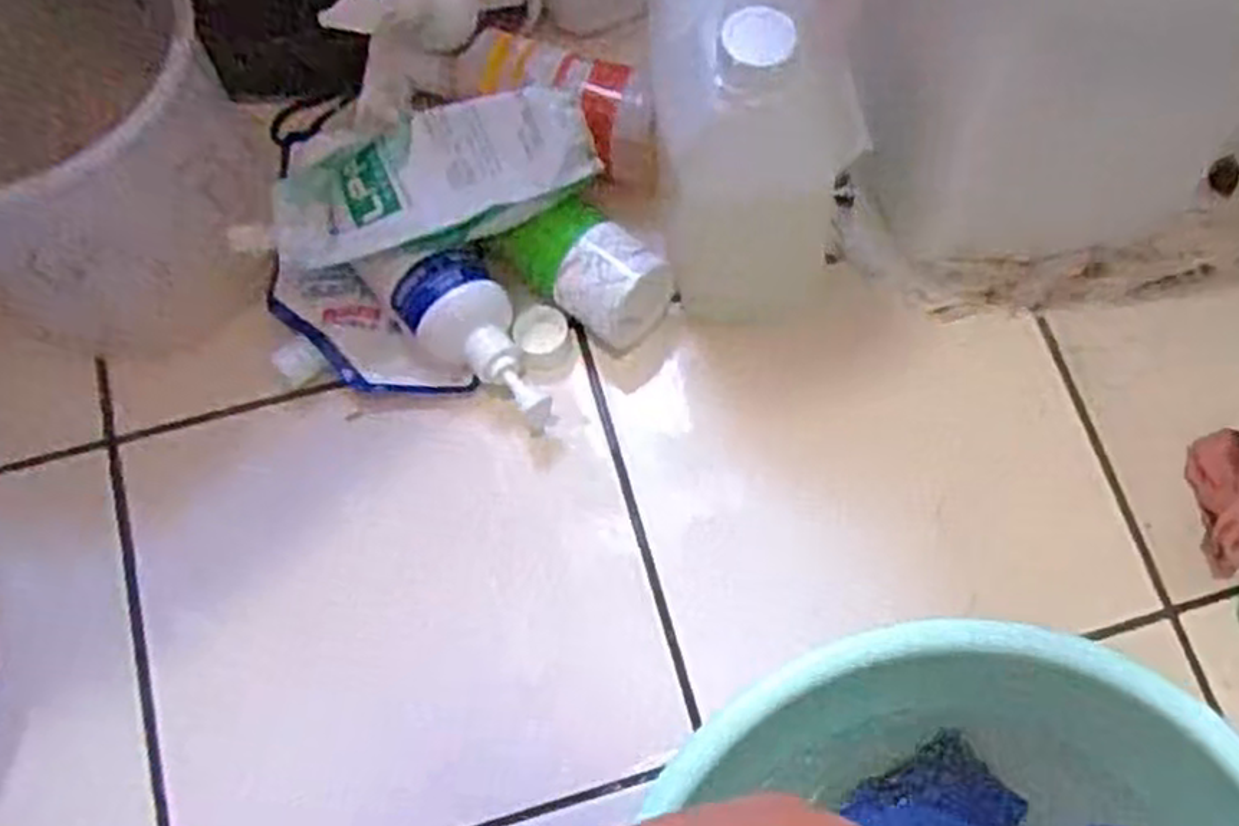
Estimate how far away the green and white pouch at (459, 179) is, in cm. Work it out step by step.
Endpoints: (275, 213), (594, 142)
Real size ≈ 20.4 cm
Size in pixels = √((594 - 275)² + (213 - 142)²) = 327 px
Focal length ≈ 1050 px
Depth = focal length × real size / size in pixels = 1050 × 20.4 / 327 = 65.5 cm
